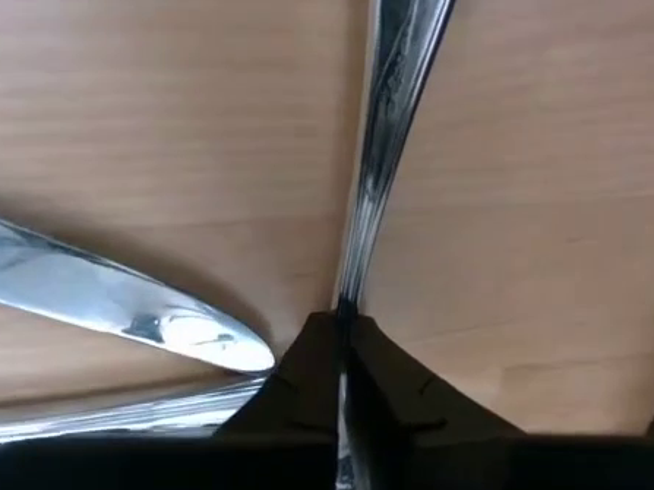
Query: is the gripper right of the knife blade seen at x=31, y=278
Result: yes
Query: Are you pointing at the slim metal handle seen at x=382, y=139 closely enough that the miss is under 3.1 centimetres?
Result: no
